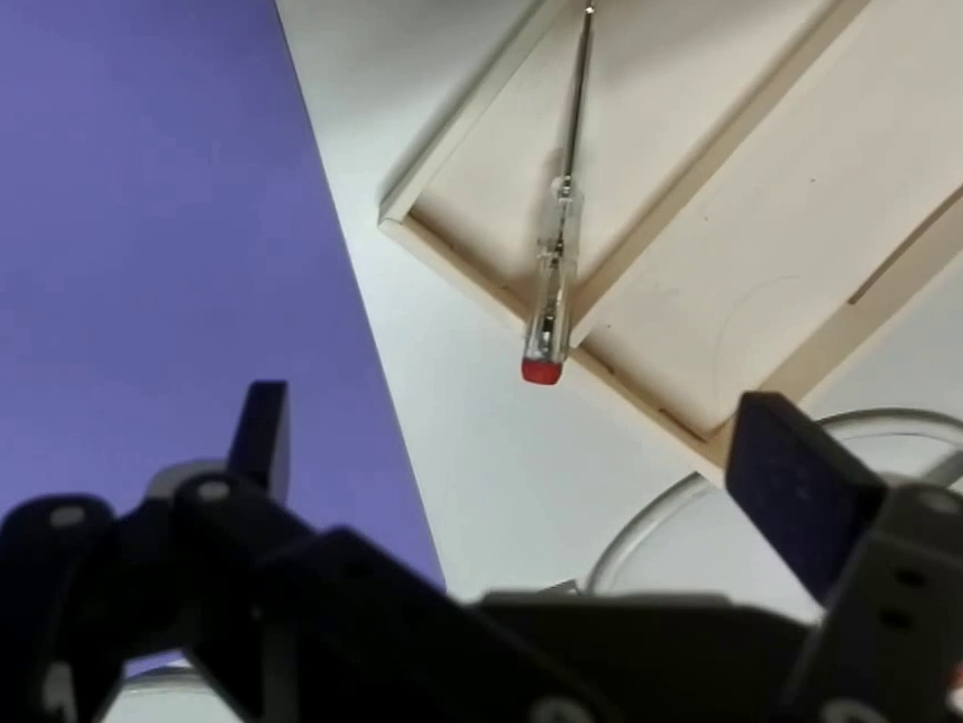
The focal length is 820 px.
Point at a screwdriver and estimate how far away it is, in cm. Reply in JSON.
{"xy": [558, 244], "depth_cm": 31.5}
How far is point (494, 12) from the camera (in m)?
0.306
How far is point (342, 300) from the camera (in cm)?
34.5
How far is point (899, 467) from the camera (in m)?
0.371
